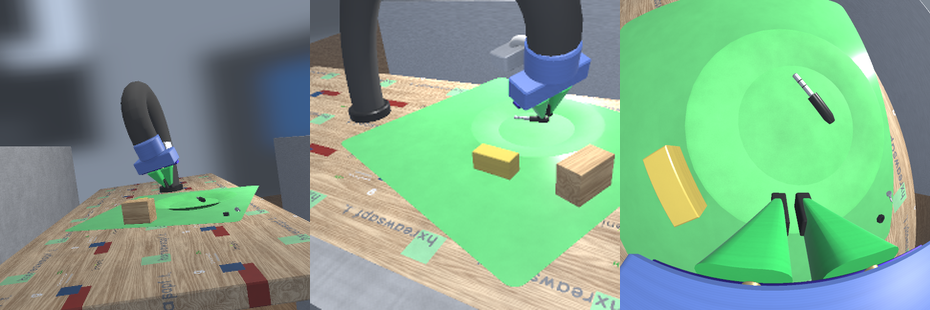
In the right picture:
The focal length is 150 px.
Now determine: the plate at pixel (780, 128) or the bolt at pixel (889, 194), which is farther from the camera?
bolt
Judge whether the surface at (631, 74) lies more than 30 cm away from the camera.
no
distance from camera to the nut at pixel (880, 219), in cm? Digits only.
18
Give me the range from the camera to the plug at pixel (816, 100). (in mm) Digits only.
145
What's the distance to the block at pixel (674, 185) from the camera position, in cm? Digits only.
10
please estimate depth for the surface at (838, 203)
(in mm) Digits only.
155
